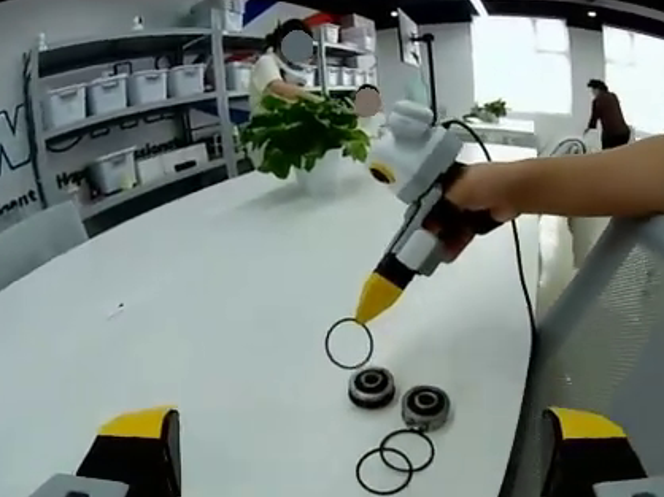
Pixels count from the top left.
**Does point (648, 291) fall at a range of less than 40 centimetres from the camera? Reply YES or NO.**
YES

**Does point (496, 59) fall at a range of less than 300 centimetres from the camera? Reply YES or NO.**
NO

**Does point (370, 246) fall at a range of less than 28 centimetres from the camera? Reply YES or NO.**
NO

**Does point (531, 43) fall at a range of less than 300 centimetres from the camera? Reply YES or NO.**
NO

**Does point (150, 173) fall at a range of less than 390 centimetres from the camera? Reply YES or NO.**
YES

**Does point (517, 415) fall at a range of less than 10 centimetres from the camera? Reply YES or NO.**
NO

